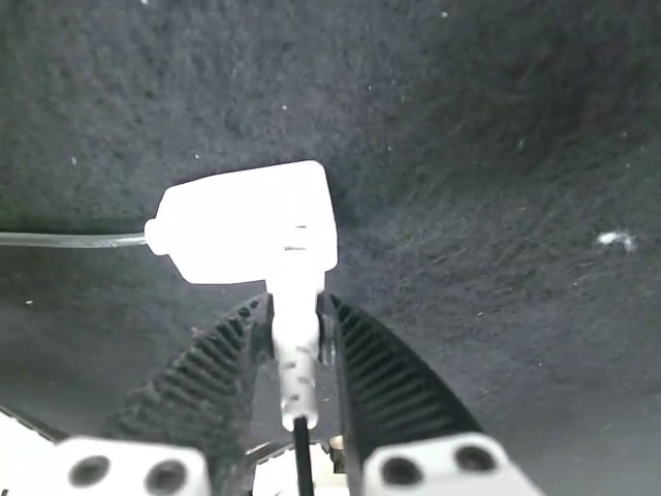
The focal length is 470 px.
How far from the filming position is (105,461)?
75 millimetres

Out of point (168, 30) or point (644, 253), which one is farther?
point (644, 253)

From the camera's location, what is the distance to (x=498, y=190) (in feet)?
0.451

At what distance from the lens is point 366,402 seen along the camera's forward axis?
0.091 meters

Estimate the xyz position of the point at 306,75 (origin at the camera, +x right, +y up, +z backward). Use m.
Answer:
(-0.005, 0.040, -0.114)

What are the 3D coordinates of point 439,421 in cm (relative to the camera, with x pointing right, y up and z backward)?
(2.1, -3.3, -8.6)

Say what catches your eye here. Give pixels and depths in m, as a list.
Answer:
- white two-prong plug (297, 352): 0.125 m
- white outlet socket (247, 221): 0.127 m

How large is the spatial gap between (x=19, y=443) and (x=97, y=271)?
15.7cm

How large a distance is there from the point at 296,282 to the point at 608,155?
91mm

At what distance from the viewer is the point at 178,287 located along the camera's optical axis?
0.174 metres

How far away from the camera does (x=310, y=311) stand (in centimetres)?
12.7

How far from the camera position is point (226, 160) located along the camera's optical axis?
0.434ft

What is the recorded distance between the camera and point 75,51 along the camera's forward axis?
111mm

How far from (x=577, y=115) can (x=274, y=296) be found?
92 mm

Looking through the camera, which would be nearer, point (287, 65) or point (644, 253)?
point (287, 65)

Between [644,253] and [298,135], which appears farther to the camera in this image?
[644,253]

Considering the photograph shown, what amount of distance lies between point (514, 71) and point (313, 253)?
6.7cm

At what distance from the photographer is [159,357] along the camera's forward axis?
20.8cm
